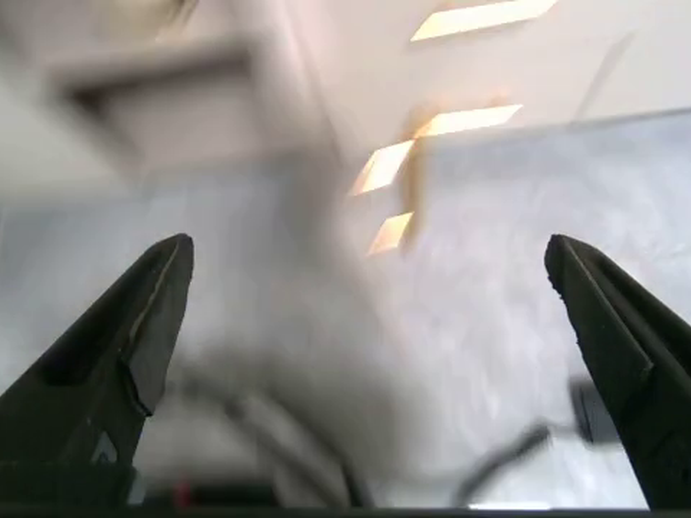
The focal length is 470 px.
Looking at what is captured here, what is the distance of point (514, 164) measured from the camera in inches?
35.83

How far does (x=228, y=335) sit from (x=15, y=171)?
48.4 centimetres

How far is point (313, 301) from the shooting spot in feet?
2.948

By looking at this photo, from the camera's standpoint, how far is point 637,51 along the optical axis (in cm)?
68.1

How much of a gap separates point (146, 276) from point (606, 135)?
3.287 ft

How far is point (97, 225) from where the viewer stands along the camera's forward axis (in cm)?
100.9

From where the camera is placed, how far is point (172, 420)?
2.878ft

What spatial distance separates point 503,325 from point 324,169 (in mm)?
458

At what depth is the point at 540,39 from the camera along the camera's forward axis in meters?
0.627

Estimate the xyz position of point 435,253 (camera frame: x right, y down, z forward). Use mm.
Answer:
(168, -10, 883)

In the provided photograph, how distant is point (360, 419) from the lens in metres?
0.837

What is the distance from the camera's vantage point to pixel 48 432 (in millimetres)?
67

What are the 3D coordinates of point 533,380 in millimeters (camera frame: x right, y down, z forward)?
(322, 209, 810)

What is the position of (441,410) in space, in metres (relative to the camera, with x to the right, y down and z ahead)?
(0.166, 0.264, 0.820)

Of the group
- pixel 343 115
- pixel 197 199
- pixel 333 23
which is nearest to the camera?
pixel 333 23

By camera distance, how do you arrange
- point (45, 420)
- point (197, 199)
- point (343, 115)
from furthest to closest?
point (197, 199)
point (343, 115)
point (45, 420)

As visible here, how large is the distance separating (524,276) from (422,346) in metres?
0.222

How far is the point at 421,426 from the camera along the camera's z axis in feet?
2.692

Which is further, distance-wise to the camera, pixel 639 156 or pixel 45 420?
pixel 639 156

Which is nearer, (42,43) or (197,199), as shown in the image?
(42,43)

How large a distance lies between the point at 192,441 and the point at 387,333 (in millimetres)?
414

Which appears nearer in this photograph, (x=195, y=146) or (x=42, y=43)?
(x=42, y=43)
